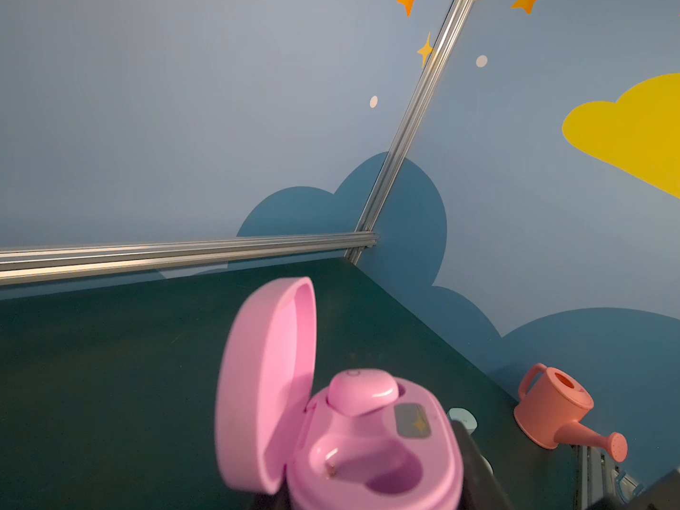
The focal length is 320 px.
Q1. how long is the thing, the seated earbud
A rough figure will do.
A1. That's around 2 centimeters.

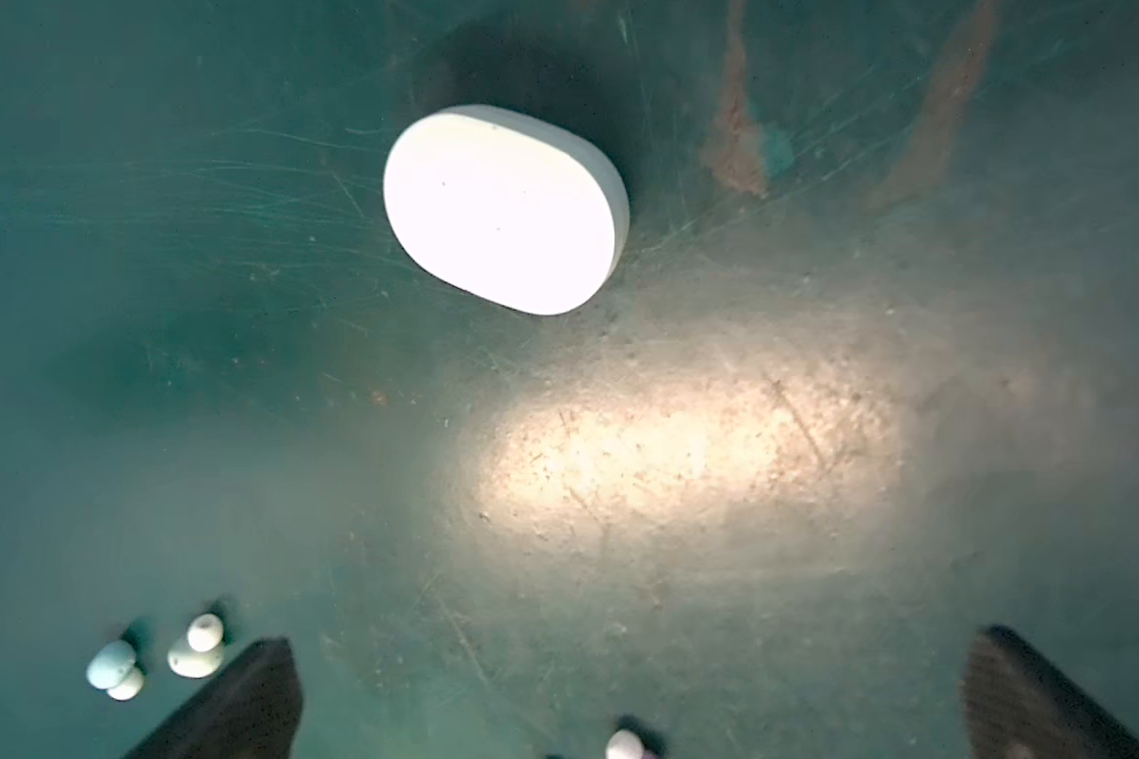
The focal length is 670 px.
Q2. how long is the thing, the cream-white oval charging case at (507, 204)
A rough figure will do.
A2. That's around 6 centimeters.

